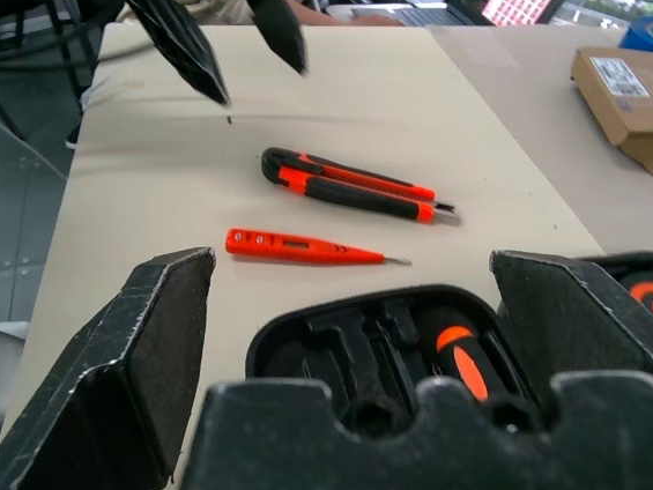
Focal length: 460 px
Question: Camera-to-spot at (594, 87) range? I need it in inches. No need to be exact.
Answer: 17 in

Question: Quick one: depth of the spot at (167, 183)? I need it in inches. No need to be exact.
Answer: 14 in

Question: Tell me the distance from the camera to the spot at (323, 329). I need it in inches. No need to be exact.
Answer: 10 in

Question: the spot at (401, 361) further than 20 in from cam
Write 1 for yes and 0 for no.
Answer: 0

